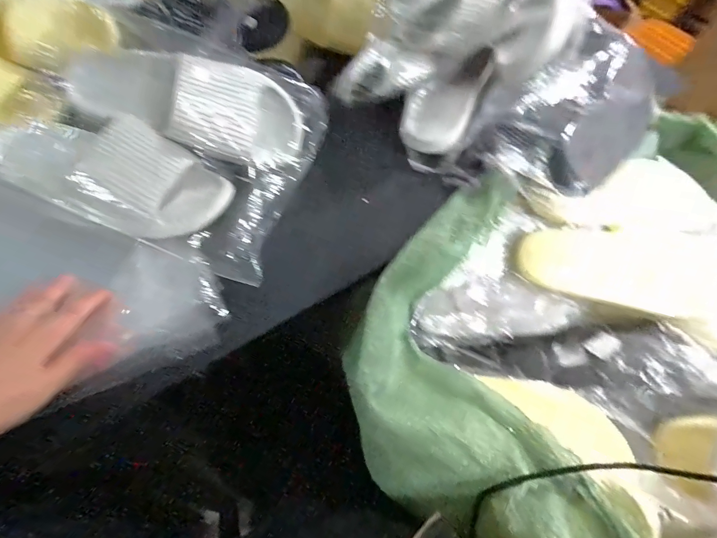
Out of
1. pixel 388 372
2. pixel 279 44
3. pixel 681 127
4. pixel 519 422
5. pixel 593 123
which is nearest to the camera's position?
pixel 519 422

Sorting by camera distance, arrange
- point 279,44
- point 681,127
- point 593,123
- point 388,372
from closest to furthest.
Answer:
point 388,372
point 593,123
point 279,44
point 681,127

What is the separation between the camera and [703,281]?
0.534 meters

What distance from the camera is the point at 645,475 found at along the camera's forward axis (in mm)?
412

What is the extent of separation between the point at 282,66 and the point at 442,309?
412mm

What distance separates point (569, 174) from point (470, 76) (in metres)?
0.196

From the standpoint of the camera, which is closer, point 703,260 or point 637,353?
point 637,353

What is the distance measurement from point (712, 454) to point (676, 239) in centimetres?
31.4

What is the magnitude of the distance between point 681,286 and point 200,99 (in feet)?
2.266

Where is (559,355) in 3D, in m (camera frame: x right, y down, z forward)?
(0.284, 0.121, 0.537)

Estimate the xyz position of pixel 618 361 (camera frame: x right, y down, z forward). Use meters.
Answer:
(0.334, 0.118, 0.494)

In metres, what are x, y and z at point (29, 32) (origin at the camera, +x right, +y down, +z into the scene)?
(-0.435, -0.313, 0.452)

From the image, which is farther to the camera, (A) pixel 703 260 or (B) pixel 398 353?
(A) pixel 703 260

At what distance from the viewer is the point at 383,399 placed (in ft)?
1.289

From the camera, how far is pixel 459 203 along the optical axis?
1.506ft

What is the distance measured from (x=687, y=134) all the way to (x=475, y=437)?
60.8 cm

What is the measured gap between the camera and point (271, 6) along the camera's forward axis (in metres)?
0.506

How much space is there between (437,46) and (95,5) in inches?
17.61

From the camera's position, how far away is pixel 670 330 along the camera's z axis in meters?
0.516

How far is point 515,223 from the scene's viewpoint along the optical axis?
54.8 centimetres

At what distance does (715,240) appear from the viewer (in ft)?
1.785

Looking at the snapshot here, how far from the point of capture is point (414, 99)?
488 millimetres

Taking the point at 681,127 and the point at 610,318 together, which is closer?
the point at 610,318
